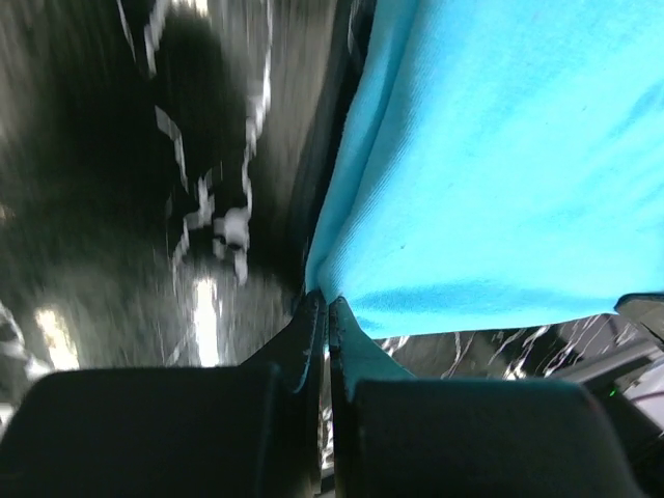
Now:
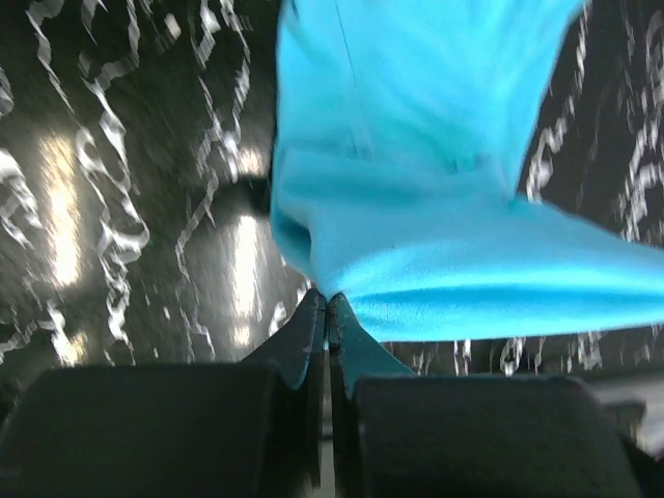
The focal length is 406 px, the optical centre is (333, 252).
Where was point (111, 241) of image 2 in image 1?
hidden
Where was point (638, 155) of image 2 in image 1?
out of view
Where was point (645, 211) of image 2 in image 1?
out of view
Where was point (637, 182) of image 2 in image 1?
out of view
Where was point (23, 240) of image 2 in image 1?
out of view
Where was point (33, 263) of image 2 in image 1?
out of view
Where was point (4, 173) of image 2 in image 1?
out of view
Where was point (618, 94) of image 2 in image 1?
out of view
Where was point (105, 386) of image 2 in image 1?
on the gripper
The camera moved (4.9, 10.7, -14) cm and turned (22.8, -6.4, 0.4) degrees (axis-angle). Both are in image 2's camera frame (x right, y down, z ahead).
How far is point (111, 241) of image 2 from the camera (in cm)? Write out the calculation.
In image 1: hidden, so can't triangulate
Depth by eye: about 24.7 cm
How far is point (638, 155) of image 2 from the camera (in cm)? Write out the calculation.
In image 1: out of view, so can't triangulate
Depth by eye: about 38.3 cm
